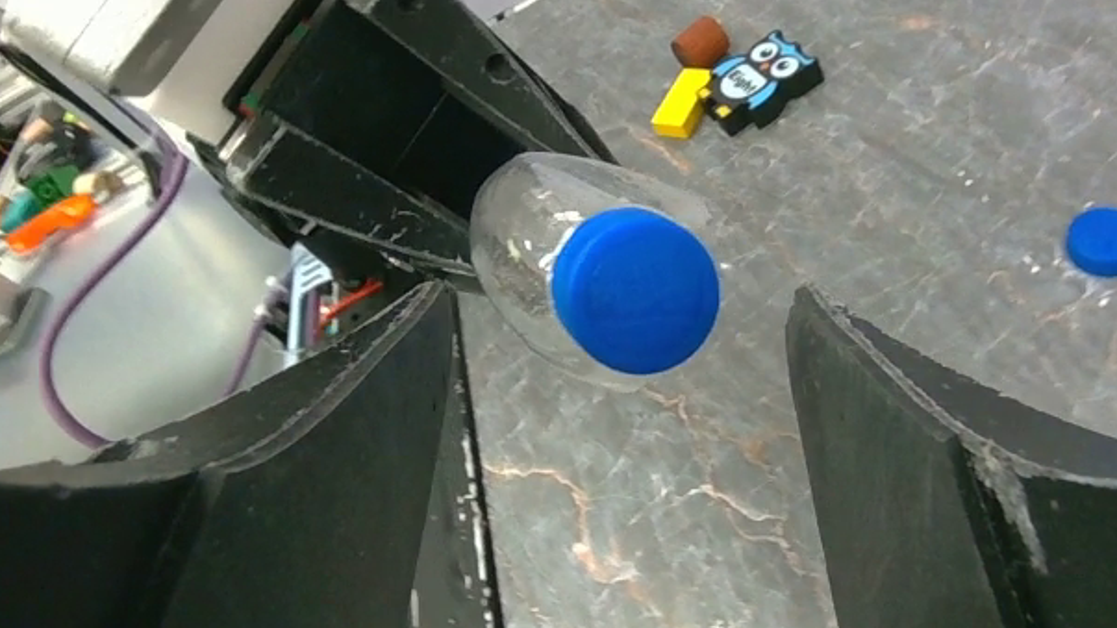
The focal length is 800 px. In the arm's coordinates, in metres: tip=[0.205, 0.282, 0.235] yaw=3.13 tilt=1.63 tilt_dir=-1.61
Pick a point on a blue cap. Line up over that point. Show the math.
Blue cap: pixel (634, 278)
Where the gripper would land: (619, 296)
Offset right in the image ≈ 0.004 m
Offset up in the image ≈ 0.000 m
Image right, in the arm's axes = (cos(yaw), sin(yaw)) = (cos(3.13), sin(3.13)) = (-1.000, 0.012)
Image up, in the arm's axes = (-sin(yaw), cos(yaw)) = (-0.012, -1.000)
Move = offset right * image right + offset up * image up = 0.004 * (-1.000, 0.012) + 0.000 * (-0.012, -1.000) = (-0.004, 0.000) m
New position = tip + move = (0.205, 0.282) + (-0.004, 0.000) = (0.201, 0.282) m
Distance to move = sqrt((-0.004)^2 + 0.000^2) = 0.004 m
Lined up to begin with (within 0.02 m)? 0.004 < 0.02, so yes
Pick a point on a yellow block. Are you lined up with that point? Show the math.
Yellow block: pixel (678, 115)
Where the gripper would land: (619, 296)
Offset right in the image ≈ -0.053 m (measured in the arm's xy plane; from this camera angle, the point appears right of the landing spot)
Offset up in the image ≈ 0.300 m
Image right, in the arm's axes = (cos(yaw), sin(yaw)) = (cos(3.13), sin(3.13)) = (-1.000, 0.012)
Image up, in the arm's axes = (-sin(yaw), cos(yaw)) = (-0.012, -1.000)
Move = offset right * image right + offset up * image up = -0.053 * (-1.000, 0.012) + 0.300 * (-0.012, -1.000) = (0.049, -0.301) m
New position = tip + move = (0.205, 0.282) + (0.049, -0.301) = (0.254, -0.019) m
Distance to move = sqrt(0.049^2 + (-0.301)^2) = 0.305 m
Lined up (within 0.02 m)? 0.305 >= 0.02, so no
